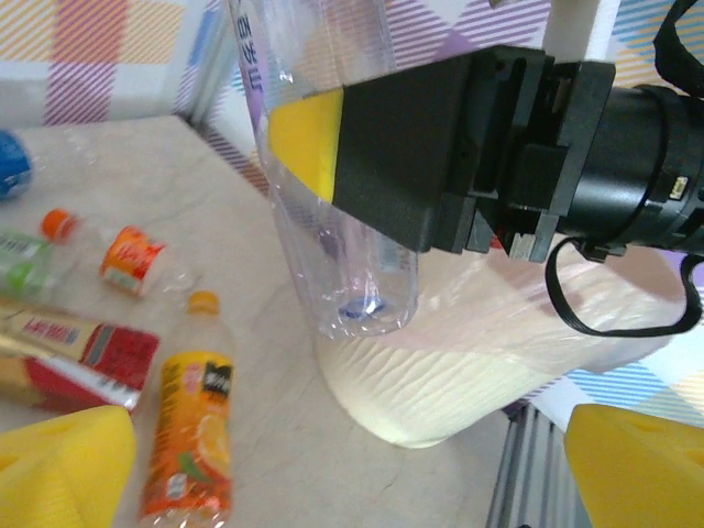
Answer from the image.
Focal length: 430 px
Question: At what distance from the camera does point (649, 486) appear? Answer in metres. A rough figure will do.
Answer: 0.07 m

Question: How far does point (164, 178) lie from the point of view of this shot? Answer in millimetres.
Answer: 584 mm

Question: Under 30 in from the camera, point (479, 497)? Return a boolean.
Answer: true

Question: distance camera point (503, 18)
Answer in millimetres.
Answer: 513 mm

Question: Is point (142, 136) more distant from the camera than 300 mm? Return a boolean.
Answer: true

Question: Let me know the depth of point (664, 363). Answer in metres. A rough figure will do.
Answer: 0.57 m

